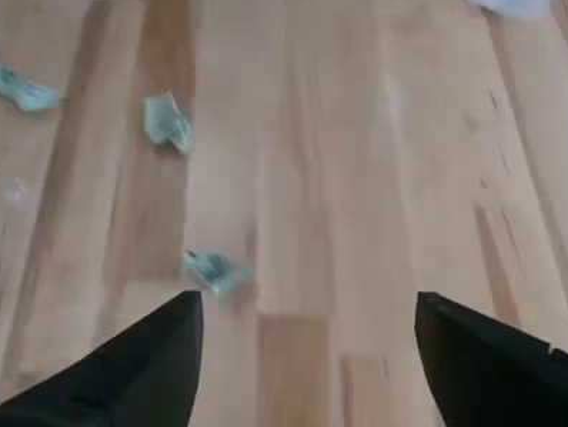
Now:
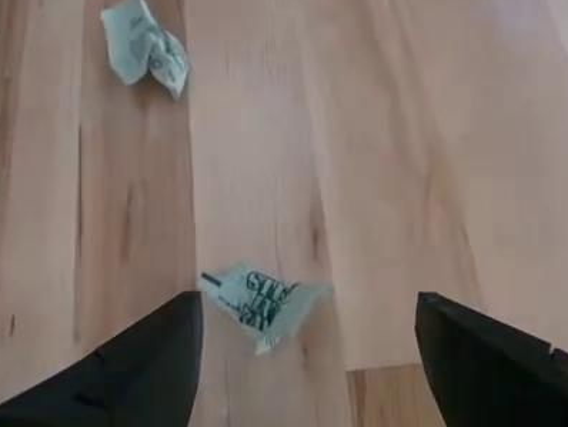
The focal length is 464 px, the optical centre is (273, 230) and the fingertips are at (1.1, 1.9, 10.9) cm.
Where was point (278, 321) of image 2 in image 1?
[224, 281]
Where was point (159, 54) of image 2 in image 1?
[177, 130]
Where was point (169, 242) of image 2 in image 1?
[168, 232]
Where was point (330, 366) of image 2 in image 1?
[250, 309]
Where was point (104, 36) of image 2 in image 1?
[144, 112]
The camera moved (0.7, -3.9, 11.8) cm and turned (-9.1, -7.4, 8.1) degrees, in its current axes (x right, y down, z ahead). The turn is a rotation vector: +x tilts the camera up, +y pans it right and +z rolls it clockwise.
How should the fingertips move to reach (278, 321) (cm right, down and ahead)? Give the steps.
In image 1: (224, 281)
Lens distortion: small
Corrected for the turn = (224, 281) rotated by (9.1, 7.4, -8.1) degrees = (287, 209)
Parallax in y = 209 − 321 = -112 px
Pixels from centre = 209 − 230 = -21 px
Depth = (focal length × move down − pixels from centre × move ahead) / parallax = (464 × (-3.9) − (-21) × 11.8) / (-112) = (-1809.6 − (-247.8)) / (-112) = -1561.8 / (-112) = 13.9 cm
Right of the camera = (x − centre x) × depth / focal length = (278 − 273) × 13.9 / 464 = 0.1 cm
Down from the camera = (y − centre y) × depth / focal length = (321 − 230) × 13.9 / 464 = 2.7 cm
From the fingertips = (right, down, depth) − fingertips = (0.1, 2.7, 13.9) − (1.1, 1.9, 10.9) = (-1.0, 0.8, 3.0) cm
Between the fingers? no
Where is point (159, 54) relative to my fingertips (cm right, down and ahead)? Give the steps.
In image 1: (177, 130)
Lens distortion: small
Corrected for the turn = (177, 130) rotated by (9.1, 7.4, -8.1) degrees = (217, 64)
Parallax in x = 217 − 159 = 58 px
Pixels from centre = 217 − 273 = -56 px
Depth = (focal length × move right − pixels from centre × move ahead) / parallax = (464 × 0.7 − (-56) × 11.8) / 58 = (324.8 − (-660.8)) / 58 = 985.6 / 58 = 17.0 cm
Right of the camera = (x − centre x) × depth / focal length = (159 − 273) × 17.0 / 464 = -4.2 cm
Down from the camera = (y − centre y) × depth / focal length = (54 − 230) × 17.0 / 464 = -6.4 cm
From the fingertips = (right, down, depth) − fingertips = (-4.2, -6.4, 17.0) − (1.1, 1.9, 10.9) = (-5.3, -8.3, 6.1) cm
Between the fingers? no
